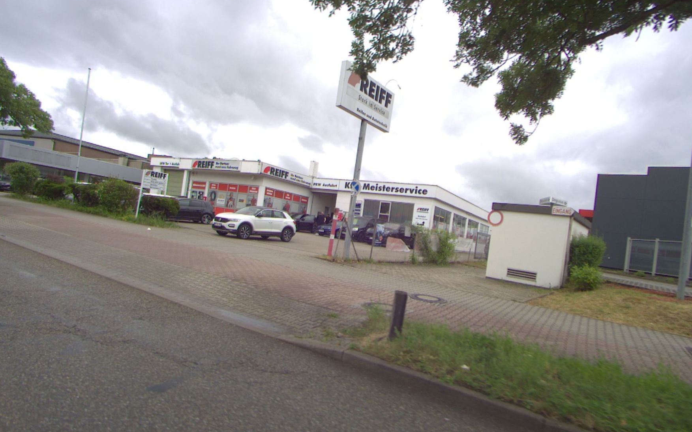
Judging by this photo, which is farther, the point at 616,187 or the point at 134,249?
the point at 616,187

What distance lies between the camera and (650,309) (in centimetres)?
896

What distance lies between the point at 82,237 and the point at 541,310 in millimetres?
12606

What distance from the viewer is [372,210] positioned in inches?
1236

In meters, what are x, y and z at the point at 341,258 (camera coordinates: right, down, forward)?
(-0.16, 1.47, 13.88)

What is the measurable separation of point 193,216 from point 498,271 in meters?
17.4

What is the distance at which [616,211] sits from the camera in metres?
21.3

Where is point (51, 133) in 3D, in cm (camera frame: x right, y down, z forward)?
(-1531, -413, 2070)

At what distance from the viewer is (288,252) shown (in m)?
14.1

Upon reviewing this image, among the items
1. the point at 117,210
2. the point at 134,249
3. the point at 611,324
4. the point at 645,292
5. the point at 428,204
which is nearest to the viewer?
the point at 611,324

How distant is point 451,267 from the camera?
57.3 ft

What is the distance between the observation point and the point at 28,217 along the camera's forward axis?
15.1 m

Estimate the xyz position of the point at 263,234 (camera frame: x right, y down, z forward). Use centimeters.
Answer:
(-381, 81, 1805)

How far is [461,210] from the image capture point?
34.6 meters

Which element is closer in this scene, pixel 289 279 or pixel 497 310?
pixel 497 310

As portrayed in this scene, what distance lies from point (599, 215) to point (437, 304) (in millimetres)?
18847

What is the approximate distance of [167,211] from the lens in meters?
19.0

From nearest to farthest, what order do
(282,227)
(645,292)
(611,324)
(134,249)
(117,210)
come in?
(611,324)
(134,249)
(645,292)
(282,227)
(117,210)

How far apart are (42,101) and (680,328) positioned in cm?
2744

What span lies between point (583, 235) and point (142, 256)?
15.5 metres

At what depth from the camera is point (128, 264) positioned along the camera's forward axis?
8.37 metres

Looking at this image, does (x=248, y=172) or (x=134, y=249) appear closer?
(x=134, y=249)

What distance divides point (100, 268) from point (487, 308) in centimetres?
792
